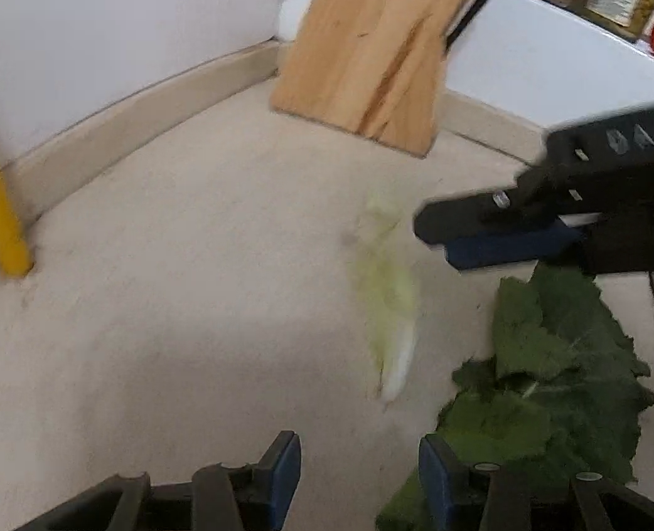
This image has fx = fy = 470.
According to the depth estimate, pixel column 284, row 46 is 49.2 cm from the camera.
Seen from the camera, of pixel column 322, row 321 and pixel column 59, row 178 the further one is pixel column 59, row 178.
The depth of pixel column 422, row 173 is 38.5 cm.
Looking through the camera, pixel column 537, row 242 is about 16.9 cm away.
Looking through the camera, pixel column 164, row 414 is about 18.9 cm away.
